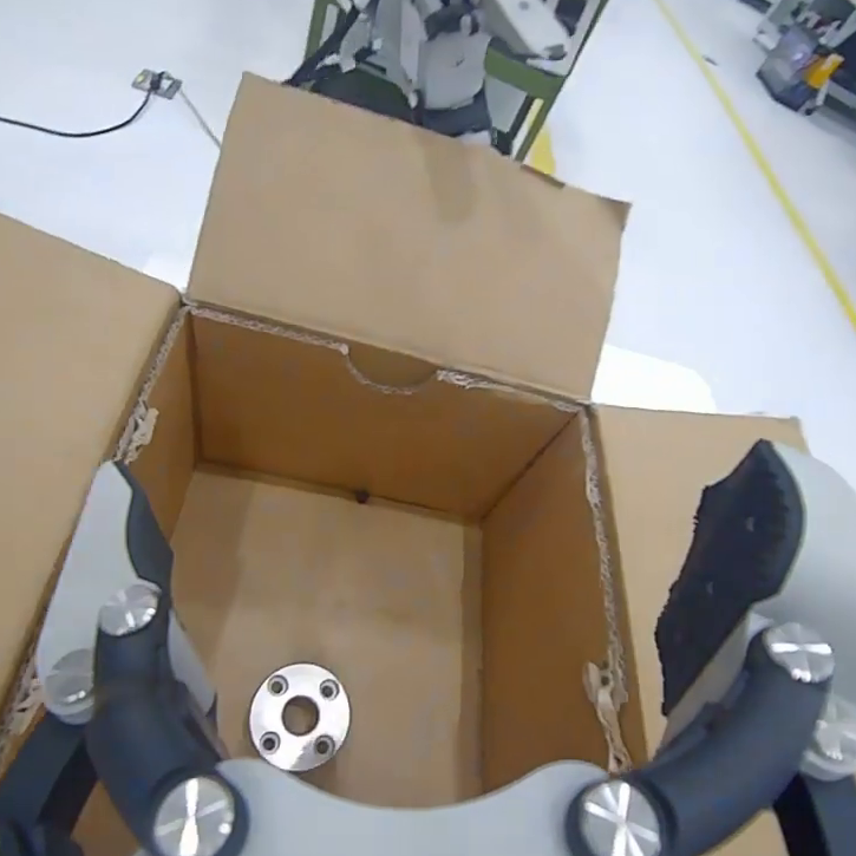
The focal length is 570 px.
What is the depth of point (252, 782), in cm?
6.0
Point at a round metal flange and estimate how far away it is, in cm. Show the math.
Pixel: (321, 705)
Opposite edges: (249, 717), (350, 717)
Size in the image = 350 - 249 = 101 px
Physical size ~ 5.5 cm
Depth = focal length * physical size / size in the image = 570 * 5.5 / 101 = 31.0 cm
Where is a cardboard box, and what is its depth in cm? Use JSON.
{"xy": [373, 463], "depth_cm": 38.1}
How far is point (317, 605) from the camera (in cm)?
37.4
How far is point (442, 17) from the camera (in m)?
0.282
